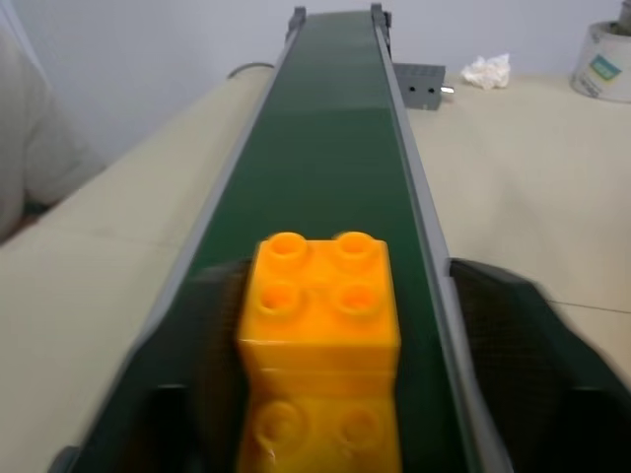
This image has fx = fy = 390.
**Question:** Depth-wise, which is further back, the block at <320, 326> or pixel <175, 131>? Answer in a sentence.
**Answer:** Comparing how far the block at <320, 326> and pixel <175, 131> are from the camera, the farther is pixel <175, 131>.

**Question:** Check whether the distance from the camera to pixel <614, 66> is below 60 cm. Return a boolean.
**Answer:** True

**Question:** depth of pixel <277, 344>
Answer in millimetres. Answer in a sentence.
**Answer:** Pixel <277, 344> sits 77 mm from the camera.

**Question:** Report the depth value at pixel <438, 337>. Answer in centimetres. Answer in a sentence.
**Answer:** The distance between the lens and pixel <438, 337> is 9.6 cm.

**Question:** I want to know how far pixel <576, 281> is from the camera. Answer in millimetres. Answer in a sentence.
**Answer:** The estimated depth of pixel <576, 281> from the camera is 217 mm.

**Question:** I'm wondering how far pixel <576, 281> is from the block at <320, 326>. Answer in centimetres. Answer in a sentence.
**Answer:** The real-world distance between the block at <320, 326> and pixel <576, 281> is approximately 20.0 cm.

